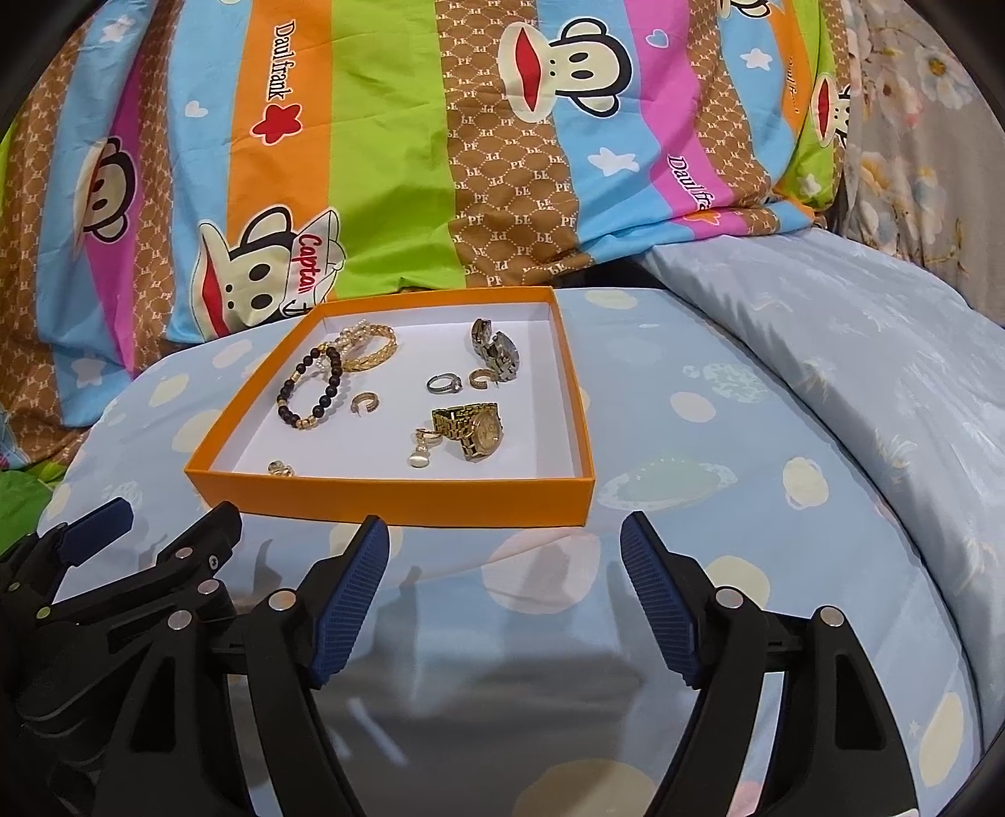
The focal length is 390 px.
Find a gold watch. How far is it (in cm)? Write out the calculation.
Pixel: (472, 423)
Edges: (444, 436), (502, 427)
Span in pixels = sqrt((502 - 444)**2 + (436 - 427)**2) = 59 px
Real span ~ 3.3 cm
Depth = focal length * real span / span in pixels = 390 * 3.3 / 59 = 21.8 cm
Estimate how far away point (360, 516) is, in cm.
16.5
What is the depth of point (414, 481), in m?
0.15
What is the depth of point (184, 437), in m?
0.22
